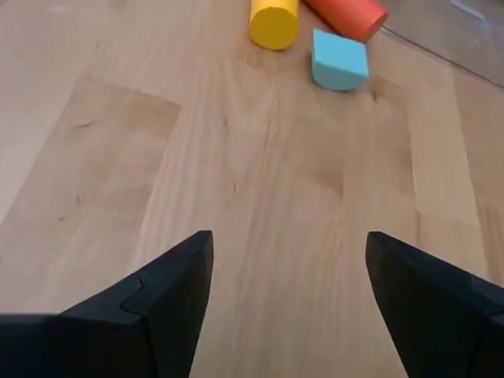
- Compute the distance between the fingertips and the yellow cylinder. Use a full sentence.
- The Euclidean distance from the gripper fingertips to the yellow cylinder is 0.143 m.
- Which horizontal and vertical shift centers the end effector on the light-blue cube? Use a full sentence.
- For the TCP to aim directly at the light-blue cube, the required in-plane correction is 0.038 m to the right and 0.055 m up.
